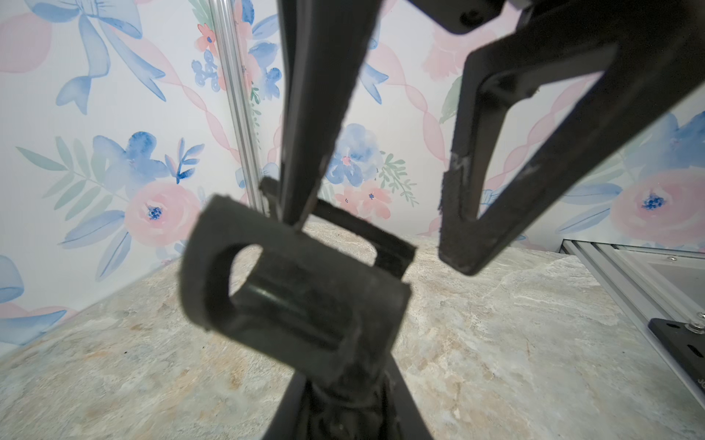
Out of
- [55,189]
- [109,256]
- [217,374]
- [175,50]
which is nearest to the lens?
[217,374]

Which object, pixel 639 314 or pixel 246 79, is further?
pixel 246 79

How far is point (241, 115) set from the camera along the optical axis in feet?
1.987

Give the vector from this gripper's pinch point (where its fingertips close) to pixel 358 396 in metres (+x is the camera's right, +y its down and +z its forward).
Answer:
(0.002, -0.014, -0.039)

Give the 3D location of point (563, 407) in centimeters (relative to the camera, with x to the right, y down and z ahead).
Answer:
(19.1, 15.3, 21.8)

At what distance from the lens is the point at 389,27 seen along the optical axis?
1.458 feet

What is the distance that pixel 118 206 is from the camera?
415 mm

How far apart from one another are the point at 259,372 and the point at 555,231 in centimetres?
54.8

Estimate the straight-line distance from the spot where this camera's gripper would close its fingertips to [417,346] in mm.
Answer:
217

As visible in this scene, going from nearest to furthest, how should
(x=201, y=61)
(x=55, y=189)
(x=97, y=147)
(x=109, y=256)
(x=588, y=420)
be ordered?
(x=588, y=420), (x=55, y=189), (x=97, y=147), (x=109, y=256), (x=201, y=61)

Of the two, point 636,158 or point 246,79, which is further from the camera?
point 246,79

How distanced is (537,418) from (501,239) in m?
0.238

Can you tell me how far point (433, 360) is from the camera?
0.867ft

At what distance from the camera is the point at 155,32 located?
1.445 feet

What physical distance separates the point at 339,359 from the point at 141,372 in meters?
0.331

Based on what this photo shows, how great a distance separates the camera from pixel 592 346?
0.888 feet

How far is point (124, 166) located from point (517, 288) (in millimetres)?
652

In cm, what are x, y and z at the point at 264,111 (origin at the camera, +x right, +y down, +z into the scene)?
(-20.4, -25.6, 60.2)

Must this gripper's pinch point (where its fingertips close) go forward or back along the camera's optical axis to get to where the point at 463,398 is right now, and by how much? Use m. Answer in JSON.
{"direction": "forward", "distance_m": 0.134}

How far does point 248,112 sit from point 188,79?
0.135m

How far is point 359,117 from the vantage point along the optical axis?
521mm

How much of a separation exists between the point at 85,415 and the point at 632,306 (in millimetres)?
625

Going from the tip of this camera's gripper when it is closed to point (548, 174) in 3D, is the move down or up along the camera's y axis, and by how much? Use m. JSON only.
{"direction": "up", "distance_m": 0.062}

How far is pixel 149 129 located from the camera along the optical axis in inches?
17.64

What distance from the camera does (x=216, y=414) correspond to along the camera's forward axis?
0.227m

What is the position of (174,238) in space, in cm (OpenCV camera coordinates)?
(-35.5, 2.9, 50.4)

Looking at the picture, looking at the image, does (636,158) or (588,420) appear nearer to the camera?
(588,420)
